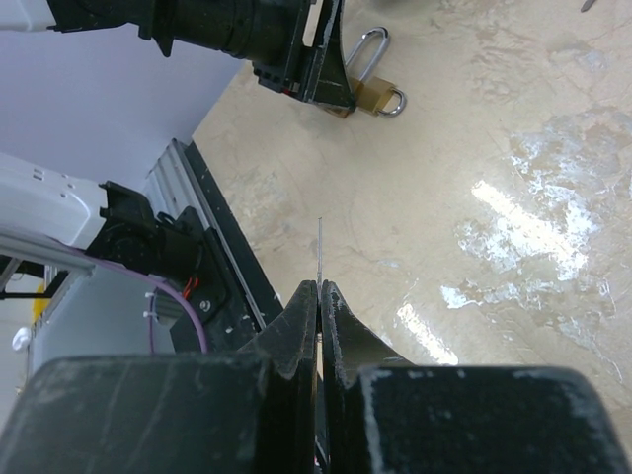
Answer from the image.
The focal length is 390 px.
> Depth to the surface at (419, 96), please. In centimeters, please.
39.2 cm
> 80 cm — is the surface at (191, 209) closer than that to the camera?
yes
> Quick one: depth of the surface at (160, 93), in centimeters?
65.9 cm
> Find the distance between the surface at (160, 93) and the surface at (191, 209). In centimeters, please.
23.2 cm
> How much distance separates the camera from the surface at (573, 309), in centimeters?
25.3 cm
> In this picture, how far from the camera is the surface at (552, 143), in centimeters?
29.4 cm
